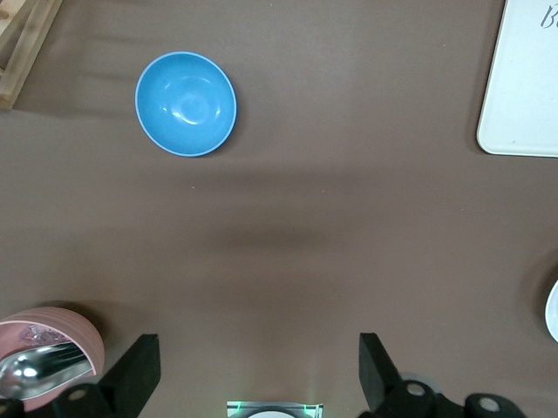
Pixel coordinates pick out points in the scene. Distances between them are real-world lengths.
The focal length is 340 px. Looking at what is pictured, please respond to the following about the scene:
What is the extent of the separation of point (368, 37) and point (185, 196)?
363mm

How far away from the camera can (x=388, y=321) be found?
618 mm

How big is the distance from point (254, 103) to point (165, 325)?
42.3cm

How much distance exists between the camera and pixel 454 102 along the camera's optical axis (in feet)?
1.654

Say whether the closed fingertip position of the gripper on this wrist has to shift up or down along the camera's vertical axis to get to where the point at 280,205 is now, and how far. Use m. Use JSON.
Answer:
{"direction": "up", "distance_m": 0.075}

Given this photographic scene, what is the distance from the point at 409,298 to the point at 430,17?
44.9 cm

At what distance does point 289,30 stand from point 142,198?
13.36 inches

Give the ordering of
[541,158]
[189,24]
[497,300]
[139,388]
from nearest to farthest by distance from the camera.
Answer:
[139,388] → [189,24] → [541,158] → [497,300]

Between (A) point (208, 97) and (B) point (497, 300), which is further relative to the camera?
(B) point (497, 300)

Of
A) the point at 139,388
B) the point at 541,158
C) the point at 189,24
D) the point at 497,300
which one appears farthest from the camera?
the point at 497,300

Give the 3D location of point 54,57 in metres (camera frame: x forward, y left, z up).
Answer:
(0.480, 0.326, 0.223)

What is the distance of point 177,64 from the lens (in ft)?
1.485

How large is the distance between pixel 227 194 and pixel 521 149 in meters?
0.469

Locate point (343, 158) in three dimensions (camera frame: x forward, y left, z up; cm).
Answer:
(52.8, -9.7, 8.6)

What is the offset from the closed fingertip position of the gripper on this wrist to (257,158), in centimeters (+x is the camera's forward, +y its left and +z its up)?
(36.2, 2.7, 14.8)

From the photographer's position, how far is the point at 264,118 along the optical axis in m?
0.509

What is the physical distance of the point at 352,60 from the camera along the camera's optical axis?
0.486 meters

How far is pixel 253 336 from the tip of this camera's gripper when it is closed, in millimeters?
492

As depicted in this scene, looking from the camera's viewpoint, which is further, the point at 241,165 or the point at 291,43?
the point at 241,165

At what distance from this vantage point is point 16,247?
56.7 cm

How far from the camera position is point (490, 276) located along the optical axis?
1.945ft

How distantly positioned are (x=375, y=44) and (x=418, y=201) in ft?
0.820

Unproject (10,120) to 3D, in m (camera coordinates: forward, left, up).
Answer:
(0.506, 0.410, 0.139)

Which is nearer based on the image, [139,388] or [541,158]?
[139,388]

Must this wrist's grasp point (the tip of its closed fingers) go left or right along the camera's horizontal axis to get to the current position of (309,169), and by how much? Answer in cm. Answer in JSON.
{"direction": "right", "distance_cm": 5.3}

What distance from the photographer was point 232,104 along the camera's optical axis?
46.2 centimetres

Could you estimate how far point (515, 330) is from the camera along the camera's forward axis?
0.627m
